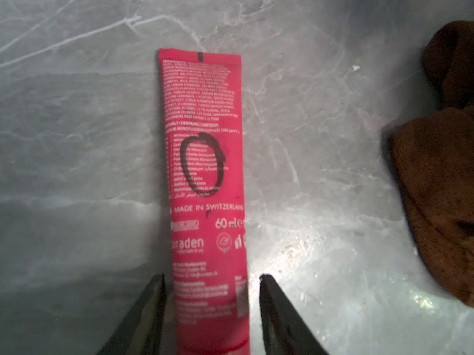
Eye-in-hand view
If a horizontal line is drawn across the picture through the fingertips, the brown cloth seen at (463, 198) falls above it.
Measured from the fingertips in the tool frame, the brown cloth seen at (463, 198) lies 12.7 cm to the right, 2.2 cm up and 3.0 cm forward.
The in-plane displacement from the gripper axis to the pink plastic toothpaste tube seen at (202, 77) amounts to 0.8 cm to the left and 7.5 cm up.
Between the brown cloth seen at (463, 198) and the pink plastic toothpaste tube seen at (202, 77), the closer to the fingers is the pink plastic toothpaste tube.
